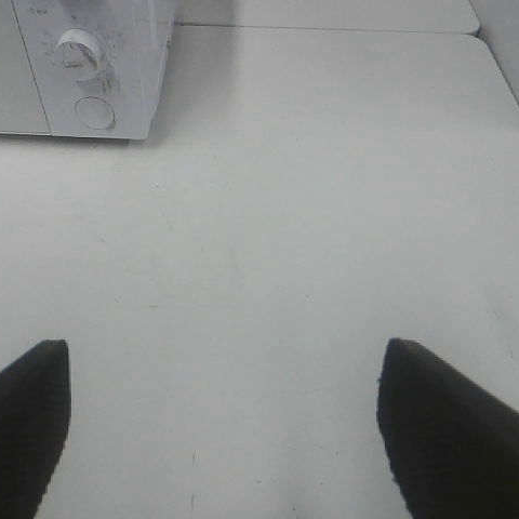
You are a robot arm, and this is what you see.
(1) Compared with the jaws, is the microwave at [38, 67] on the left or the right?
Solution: Hmm, left.
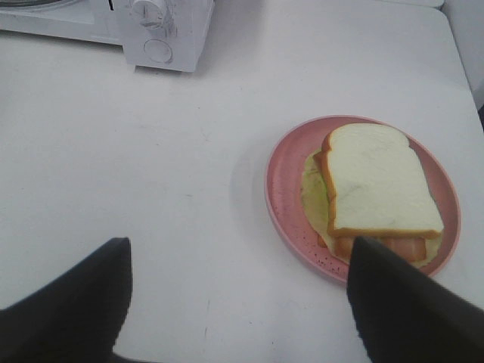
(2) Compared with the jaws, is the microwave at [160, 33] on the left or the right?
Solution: Hmm, left.
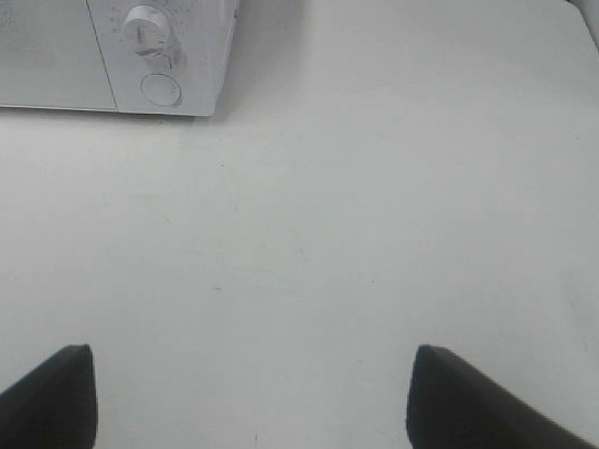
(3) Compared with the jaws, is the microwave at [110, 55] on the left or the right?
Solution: Hmm, left.
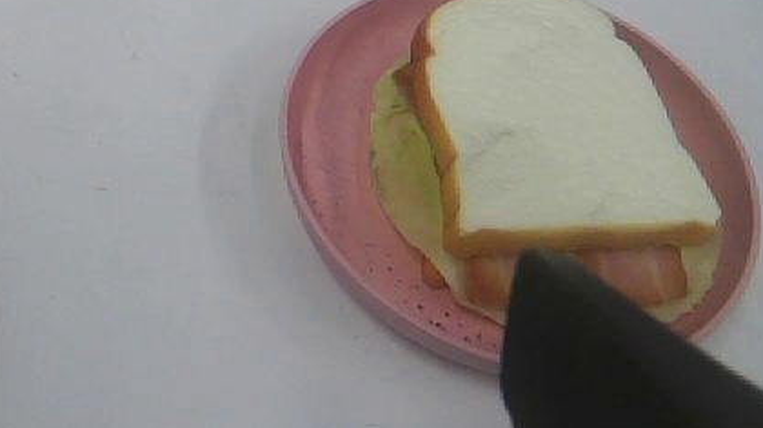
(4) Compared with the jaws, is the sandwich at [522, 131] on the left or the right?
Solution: Hmm, right.
